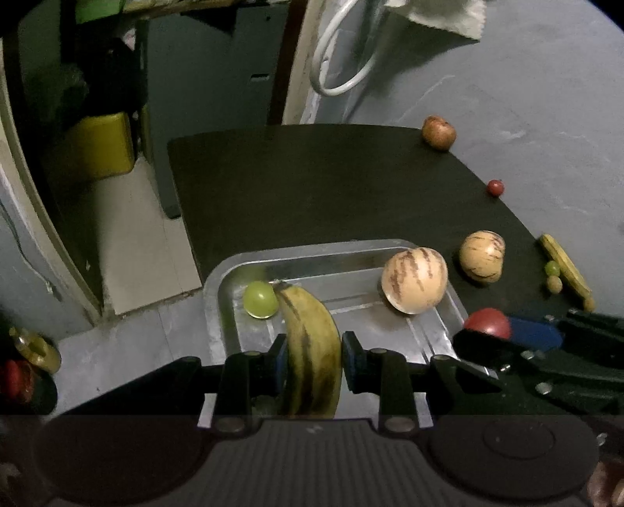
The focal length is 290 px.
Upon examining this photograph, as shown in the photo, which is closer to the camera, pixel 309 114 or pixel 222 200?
pixel 222 200

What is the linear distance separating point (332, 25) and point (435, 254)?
0.448 metres

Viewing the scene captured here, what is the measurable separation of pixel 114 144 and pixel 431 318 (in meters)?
1.558

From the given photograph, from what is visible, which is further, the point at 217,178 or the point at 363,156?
the point at 363,156

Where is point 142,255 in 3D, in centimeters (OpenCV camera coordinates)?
(-70.4, -5.4, 102.9)

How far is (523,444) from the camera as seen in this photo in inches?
1.58

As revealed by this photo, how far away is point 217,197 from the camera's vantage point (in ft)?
0.865

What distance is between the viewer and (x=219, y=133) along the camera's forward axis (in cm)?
33.2

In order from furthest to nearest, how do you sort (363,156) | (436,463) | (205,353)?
(205,353) > (363,156) > (436,463)

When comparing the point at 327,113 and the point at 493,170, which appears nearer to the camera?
the point at 493,170

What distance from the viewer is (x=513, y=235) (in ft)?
1.194

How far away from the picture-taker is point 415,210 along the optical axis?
12.83 inches

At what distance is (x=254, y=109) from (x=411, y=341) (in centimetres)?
105.0

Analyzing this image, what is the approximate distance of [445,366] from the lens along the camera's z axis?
92 mm

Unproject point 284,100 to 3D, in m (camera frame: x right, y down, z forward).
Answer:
(-0.081, -0.443, 0.666)

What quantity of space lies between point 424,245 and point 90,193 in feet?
5.229

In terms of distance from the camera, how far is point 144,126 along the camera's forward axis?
0.869m

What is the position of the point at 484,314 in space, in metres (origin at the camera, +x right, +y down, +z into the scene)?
(0.100, 0.027, 0.149)

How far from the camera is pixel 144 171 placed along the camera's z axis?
4.317 feet

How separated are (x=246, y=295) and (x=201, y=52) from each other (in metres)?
0.907

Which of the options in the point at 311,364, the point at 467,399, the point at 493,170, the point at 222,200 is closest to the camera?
the point at 467,399

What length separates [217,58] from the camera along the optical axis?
0.720 metres

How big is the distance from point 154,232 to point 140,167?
0.533 meters
